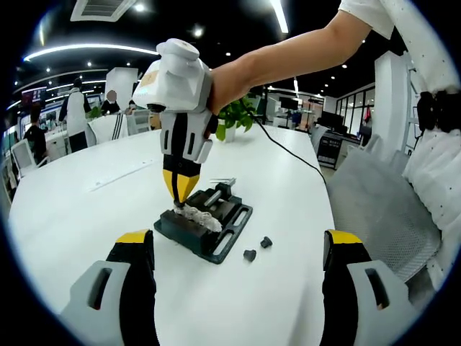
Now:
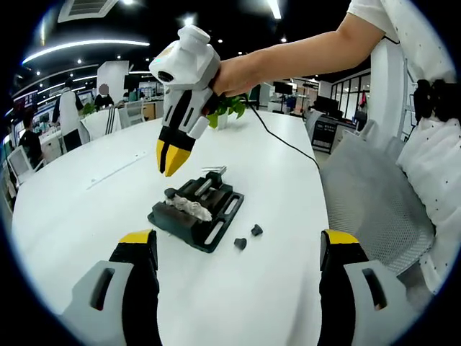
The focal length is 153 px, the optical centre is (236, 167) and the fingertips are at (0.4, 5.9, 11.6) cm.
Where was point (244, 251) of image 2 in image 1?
[253, 263]
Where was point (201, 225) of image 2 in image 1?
[210, 236]
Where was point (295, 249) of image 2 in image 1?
[303, 260]
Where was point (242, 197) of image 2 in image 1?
[251, 210]
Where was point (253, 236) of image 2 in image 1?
[262, 248]
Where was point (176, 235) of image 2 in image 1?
[183, 244]
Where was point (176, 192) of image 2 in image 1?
[186, 201]
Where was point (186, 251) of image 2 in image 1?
[193, 261]
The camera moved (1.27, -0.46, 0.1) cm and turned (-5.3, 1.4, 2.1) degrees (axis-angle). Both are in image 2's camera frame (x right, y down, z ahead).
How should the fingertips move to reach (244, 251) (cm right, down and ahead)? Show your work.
In image 1: (253, 263)
Lens distortion: too large to triangulate
Depth by eye ≈ 20.3 cm
Right of the camera ≈ 1.3 cm
Down from the camera ≈ 12.5 cm
Offset = (right, down, depth) - fingertips = (1.3, 12.5, 20.3) - (0.4, 5.9, 11.6) = (0.9, 6.6, 8.7) cm
Between the fingers? no
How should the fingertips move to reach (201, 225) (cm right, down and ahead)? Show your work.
In image 1: (210, 236)
Lens distortion: small
Corrected for the turn = (210, 236) rotated by (5.3, -1.4, -2.1) degrees = (209, 221)
Disparity in x = 209 - 201 = 8 px, too small to triangulate
Depth by eye ≈ 21.0 cm
Right of the camera ≈ -5.2 cm
Down from the camera ≈ 8.6 cm
Offset = (right, down, depth) - fingertips = (-5.2, 8.6, 21.0) - (0.4, 5.9, 11.6) = (-5.6, 2.7, 9.4) cm
Between the fingers? no
